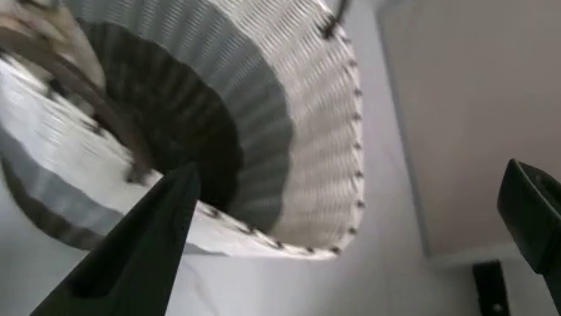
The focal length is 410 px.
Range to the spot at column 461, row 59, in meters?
Its depth is about 1.073m.
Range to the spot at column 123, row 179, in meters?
Its depth is about 0.345m.
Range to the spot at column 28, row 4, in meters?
Its depth is about 0.300m.
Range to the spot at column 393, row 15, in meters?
Its depth is about 1.274m.
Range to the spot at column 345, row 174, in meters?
Its depth is about 0.473m.
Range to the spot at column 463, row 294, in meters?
Its depth is about 1.149m.
